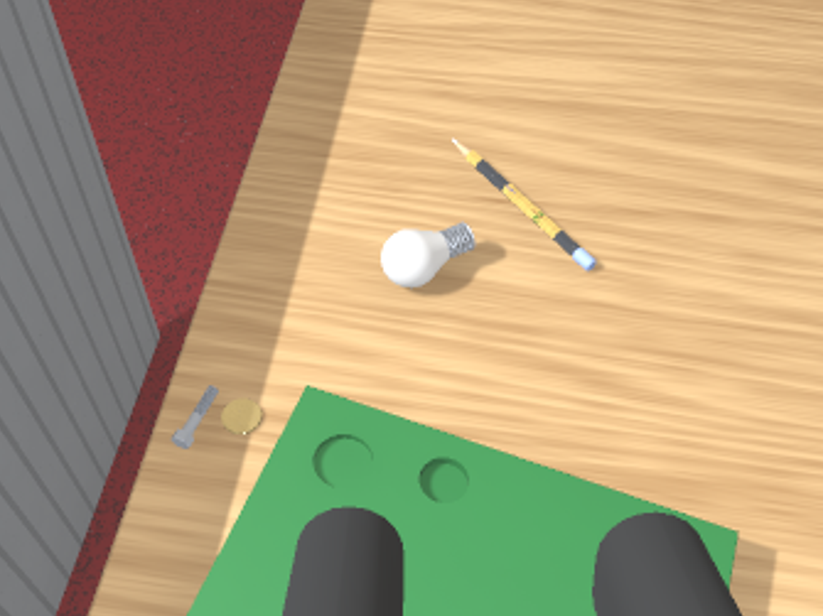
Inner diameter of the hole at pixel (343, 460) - 28 mm
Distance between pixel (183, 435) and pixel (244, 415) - 32 mm
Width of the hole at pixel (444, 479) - 23 mm
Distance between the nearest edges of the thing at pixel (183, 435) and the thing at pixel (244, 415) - 6 mm
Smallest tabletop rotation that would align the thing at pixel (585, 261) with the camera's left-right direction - 53 degrees
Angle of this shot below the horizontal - 53 degrees
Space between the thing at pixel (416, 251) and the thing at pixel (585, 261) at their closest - 46 mm
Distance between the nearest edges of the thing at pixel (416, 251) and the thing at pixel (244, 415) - 100 mm
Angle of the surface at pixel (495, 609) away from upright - 90 degrees
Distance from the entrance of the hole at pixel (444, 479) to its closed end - 6 mm
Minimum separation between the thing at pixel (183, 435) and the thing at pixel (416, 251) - 110 mm
